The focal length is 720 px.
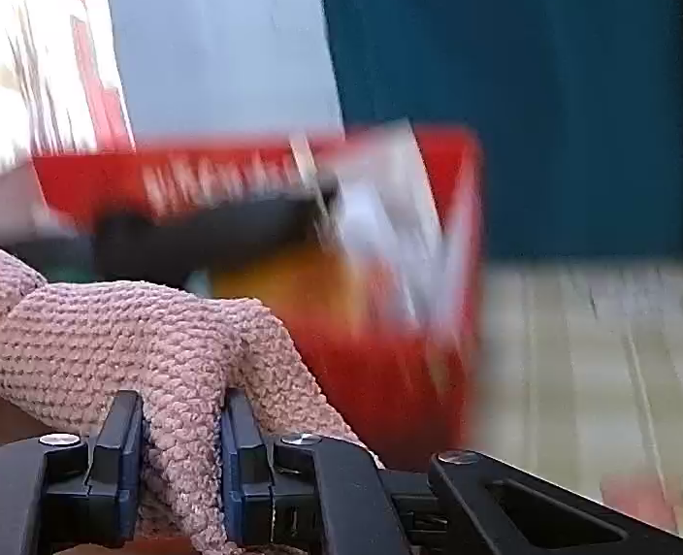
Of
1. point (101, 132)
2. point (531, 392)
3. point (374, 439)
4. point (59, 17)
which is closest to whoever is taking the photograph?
point (374, 439)

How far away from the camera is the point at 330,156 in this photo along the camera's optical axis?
1.387 ft

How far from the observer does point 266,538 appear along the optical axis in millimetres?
97

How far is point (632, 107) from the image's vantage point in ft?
1.62

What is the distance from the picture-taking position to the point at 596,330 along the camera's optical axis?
458 millimetres

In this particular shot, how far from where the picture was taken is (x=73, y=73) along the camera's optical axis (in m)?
1.01

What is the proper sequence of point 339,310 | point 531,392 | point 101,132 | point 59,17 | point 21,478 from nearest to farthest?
1. point 21,478
2. point 339,310
3. point 531,392
4. point 59,17
5. point 101,132

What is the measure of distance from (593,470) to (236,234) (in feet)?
0.68

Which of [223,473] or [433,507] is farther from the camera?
[223,473]

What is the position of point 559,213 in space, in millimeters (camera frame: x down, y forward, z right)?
(-47, 553, 173)

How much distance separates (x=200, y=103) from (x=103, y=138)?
1.06 meters

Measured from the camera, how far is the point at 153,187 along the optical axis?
1.510 ft

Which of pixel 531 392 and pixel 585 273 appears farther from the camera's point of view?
pixel 585 273

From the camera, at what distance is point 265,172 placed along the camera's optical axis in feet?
1.44

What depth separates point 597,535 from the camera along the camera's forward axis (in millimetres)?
77

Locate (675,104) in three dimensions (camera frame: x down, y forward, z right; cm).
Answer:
(-12.0, 48.4, 25.2)

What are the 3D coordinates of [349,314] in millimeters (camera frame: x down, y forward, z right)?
(14, 281, 3)

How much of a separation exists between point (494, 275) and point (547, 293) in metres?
0.05

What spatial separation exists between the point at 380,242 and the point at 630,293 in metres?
0.27

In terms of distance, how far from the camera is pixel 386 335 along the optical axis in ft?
0.70

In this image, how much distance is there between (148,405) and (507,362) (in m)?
0.34

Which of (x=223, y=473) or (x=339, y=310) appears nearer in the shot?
(x=223, y=473)
